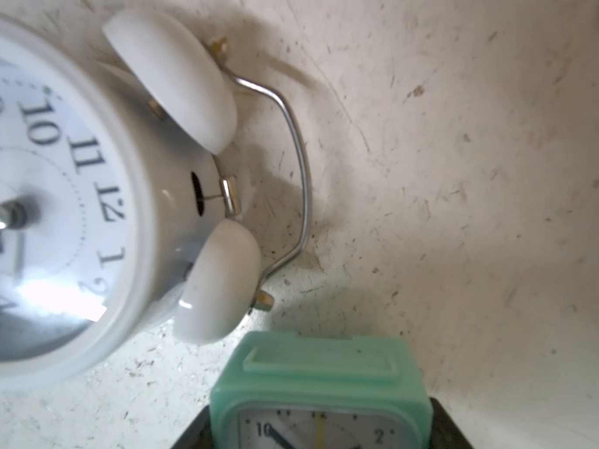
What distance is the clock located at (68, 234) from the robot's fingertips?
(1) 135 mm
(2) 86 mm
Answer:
(2)
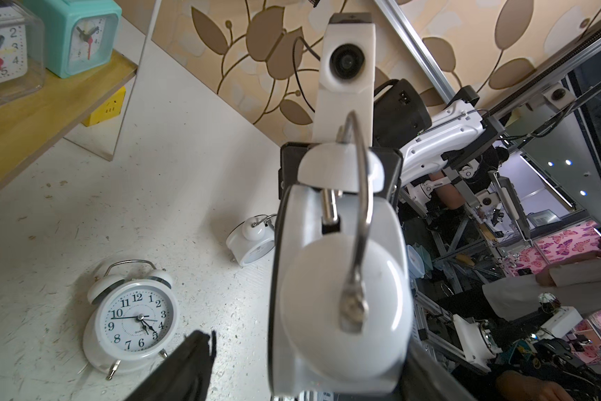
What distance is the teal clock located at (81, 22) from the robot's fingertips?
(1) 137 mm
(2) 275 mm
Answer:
(2)
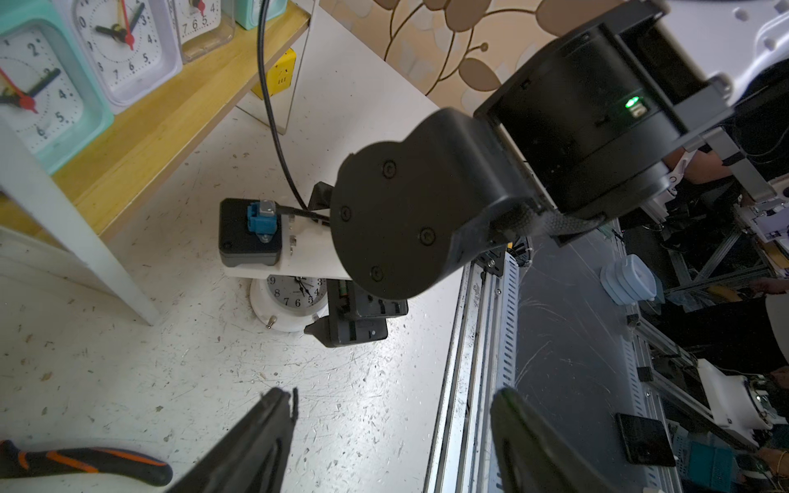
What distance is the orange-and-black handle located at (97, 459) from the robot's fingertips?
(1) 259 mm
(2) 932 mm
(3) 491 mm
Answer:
(1)
